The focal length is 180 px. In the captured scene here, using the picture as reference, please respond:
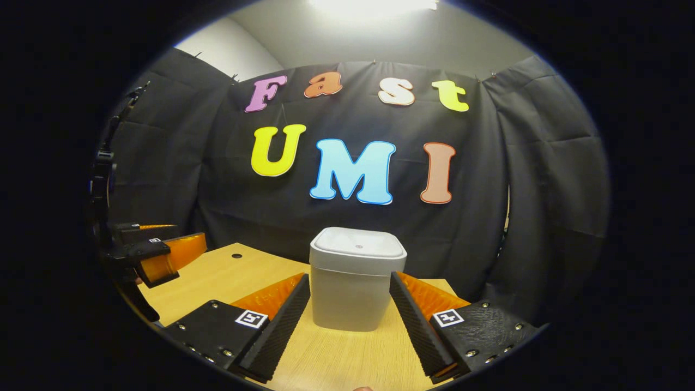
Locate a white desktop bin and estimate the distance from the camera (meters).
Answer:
(356, 280), 0.292 meters

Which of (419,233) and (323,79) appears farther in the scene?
(323,79)

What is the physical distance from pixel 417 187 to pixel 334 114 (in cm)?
54.0

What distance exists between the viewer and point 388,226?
2.300ft

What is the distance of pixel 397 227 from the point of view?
2.285ft

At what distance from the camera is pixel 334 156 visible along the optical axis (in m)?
0.721

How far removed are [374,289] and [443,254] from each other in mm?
537

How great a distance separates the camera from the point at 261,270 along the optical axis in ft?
1.923

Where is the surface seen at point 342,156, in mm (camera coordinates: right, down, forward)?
(-23, -188, 715)

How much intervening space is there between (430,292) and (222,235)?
1121mm

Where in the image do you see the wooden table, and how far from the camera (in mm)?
[217,277], 427 mm

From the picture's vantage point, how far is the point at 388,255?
0.295m

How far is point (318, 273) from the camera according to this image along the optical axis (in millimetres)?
302

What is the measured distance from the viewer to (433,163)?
659 mm

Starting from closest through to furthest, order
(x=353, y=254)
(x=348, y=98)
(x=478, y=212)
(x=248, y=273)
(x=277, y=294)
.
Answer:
(x=277, y=294)
(x=353, y=254)
(x=248, y=273)
(x=478, y=212)
(x=348, y=98)

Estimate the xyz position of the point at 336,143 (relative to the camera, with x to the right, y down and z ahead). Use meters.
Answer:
(-0.048, -0.259, 0.726)

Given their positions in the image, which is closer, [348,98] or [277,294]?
[277,294]

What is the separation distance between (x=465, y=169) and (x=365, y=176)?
454 mm

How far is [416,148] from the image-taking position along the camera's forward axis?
0.670 meters
